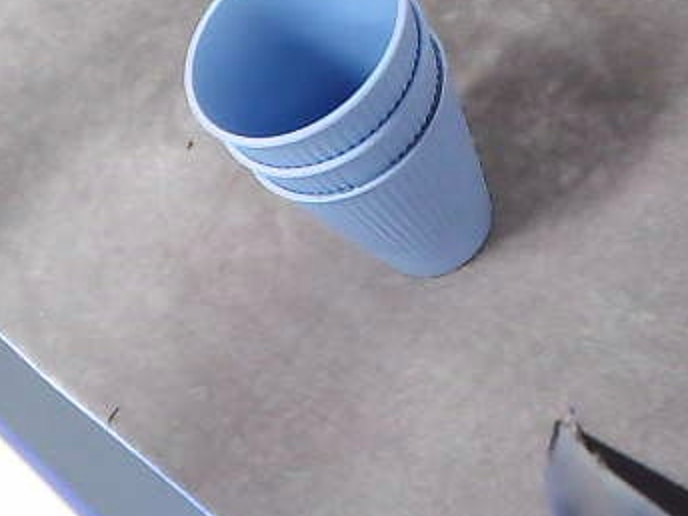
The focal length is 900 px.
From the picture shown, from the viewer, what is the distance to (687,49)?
40.5 centimetres

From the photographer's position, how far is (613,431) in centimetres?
35.5

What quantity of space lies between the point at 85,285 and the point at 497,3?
26.7 cm

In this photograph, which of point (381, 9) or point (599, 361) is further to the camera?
point (599, 361)

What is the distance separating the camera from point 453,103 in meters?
0.331

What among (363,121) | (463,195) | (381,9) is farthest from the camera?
(463,195)

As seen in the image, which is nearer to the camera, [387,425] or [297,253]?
[387,425]

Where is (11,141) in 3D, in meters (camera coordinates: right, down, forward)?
(-0.219, -0.077, 0.579)

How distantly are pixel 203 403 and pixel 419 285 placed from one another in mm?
121

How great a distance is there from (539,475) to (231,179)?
227mm

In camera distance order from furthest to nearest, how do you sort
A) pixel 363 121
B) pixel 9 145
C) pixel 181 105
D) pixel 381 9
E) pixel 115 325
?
pixel 9 145 > pixel 181 105 > pixel 115 325 > pixel 381 9 > pixel 363 121

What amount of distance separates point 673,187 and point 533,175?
0.190 feet

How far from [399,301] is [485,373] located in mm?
53

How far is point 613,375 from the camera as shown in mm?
364

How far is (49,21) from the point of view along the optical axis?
0.611m

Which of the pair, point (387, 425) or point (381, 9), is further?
point (387, 425)

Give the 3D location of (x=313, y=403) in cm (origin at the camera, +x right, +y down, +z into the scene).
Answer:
(-1.4, 6.7, 41.2)

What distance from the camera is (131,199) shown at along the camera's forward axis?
20.19 inches

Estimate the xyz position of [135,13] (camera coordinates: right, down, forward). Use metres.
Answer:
(-0.135, -0.158, 0.576)

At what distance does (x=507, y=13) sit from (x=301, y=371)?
0.663 ft

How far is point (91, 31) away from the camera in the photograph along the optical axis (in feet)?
1.929

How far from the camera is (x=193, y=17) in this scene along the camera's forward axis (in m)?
0.550

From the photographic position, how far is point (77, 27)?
595 millimetres
